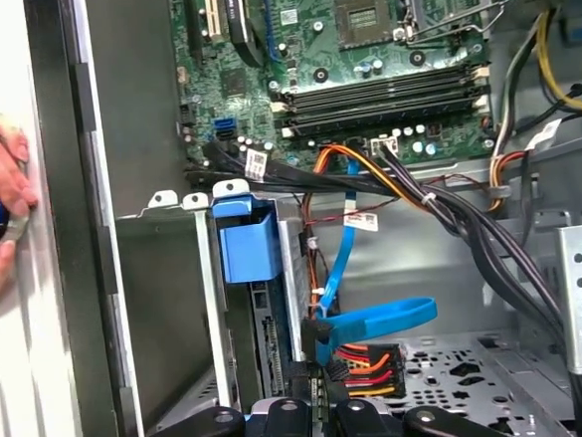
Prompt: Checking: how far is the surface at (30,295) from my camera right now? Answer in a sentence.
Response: Measured from the camera, the surface at (30,295) is 0.384 meters away.

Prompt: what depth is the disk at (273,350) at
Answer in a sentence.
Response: From the viewpoint of this photo, the disk at (273,350) is 0.189 meters away.

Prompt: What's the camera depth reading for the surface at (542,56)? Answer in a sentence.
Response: Along the camera's viewing axis, the surface at (542,56) is 0.272 meters out.

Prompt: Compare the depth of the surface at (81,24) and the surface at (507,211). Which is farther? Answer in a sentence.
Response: Seen from the camera, of the surface at (81,24) and the surface at (507,211) the further one is the surface at (507,211).

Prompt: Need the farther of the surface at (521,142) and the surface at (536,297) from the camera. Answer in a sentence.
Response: Seen from the camera, of the surface at (521,142) and the surface at (536,297) the further one is the surface at (521,142).

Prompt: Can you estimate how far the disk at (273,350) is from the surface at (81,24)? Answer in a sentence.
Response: The actual distance between the surface at (81,24) and the disk at (273,350) is close to 0.179 meters.

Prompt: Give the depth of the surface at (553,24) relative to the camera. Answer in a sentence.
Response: The camera is separated from the surface at (553,24) by 0.302 meters.

